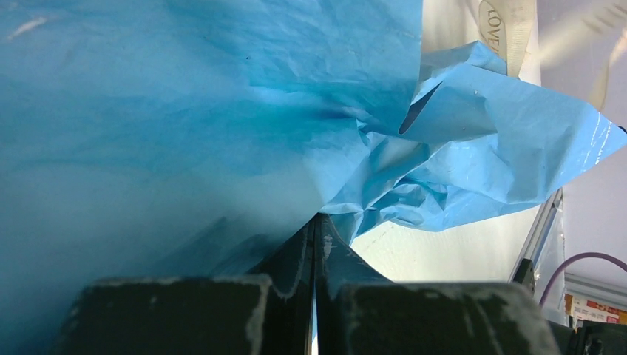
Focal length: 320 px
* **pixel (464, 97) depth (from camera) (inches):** 6
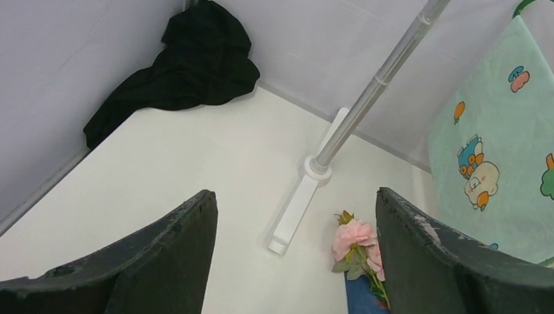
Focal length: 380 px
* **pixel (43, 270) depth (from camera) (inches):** 20
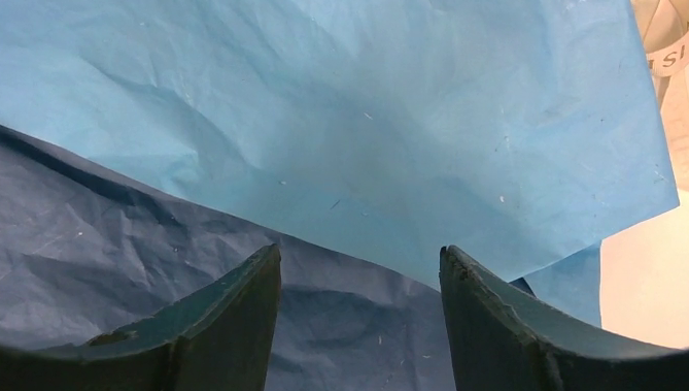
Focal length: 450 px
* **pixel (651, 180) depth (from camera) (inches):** 8
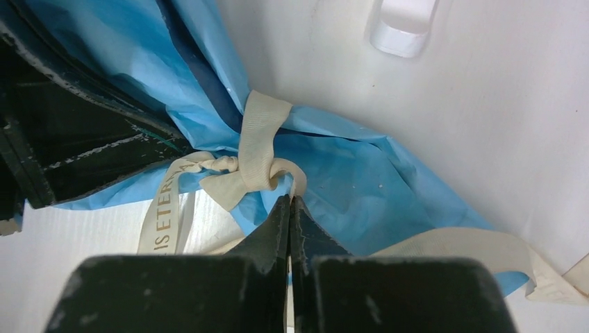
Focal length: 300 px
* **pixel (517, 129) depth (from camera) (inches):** 8
